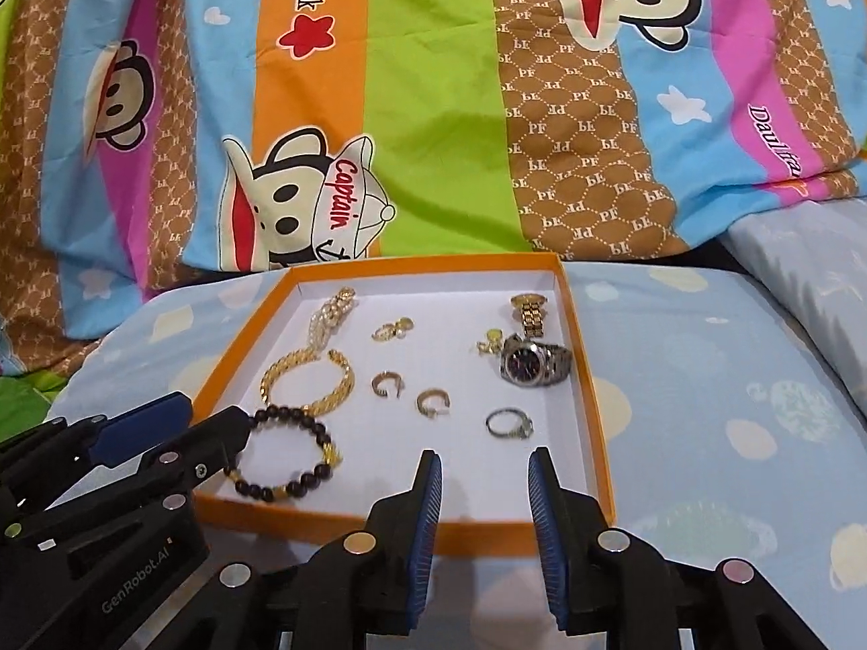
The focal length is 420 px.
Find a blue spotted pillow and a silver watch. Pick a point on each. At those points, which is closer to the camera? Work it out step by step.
Blue spotted pillow: pixel (751, 448), depth ≈ 18.1 cm
Silver watch: pixel (536, 367), depth ≈ 22.4 cm
Depths: 18.1 < 22.4
Closer: blue spotted pillow
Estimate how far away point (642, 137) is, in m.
0.37
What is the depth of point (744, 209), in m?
0.33
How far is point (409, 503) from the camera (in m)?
0.09
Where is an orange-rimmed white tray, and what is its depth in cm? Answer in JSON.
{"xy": [591, 428], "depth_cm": 17.7}
